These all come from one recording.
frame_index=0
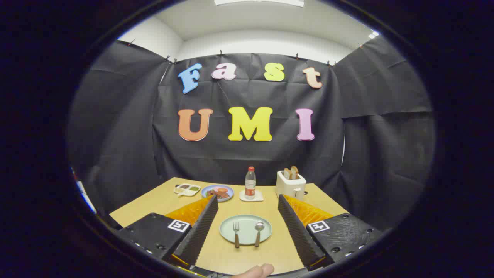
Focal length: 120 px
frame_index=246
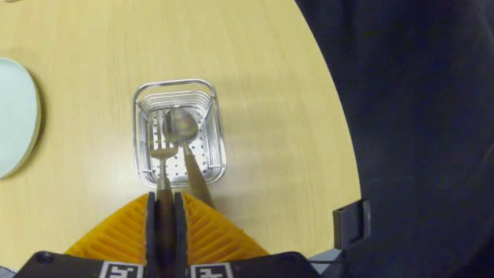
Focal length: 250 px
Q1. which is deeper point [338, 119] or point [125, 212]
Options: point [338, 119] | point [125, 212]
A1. point [338, 119]

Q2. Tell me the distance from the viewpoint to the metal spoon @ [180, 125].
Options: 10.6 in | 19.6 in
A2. 10.6 in

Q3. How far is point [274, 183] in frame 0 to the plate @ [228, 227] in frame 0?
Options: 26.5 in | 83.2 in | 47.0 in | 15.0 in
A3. 26.5 in

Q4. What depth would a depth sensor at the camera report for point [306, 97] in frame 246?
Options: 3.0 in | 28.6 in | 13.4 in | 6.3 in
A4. 13.4 in

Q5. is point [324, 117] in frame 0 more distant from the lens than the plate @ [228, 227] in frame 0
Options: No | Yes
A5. Yes

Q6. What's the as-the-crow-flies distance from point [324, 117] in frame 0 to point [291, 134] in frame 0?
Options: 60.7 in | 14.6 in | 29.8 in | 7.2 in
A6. 14.6 in

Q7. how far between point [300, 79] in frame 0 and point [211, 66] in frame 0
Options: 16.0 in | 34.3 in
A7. 34.3 in

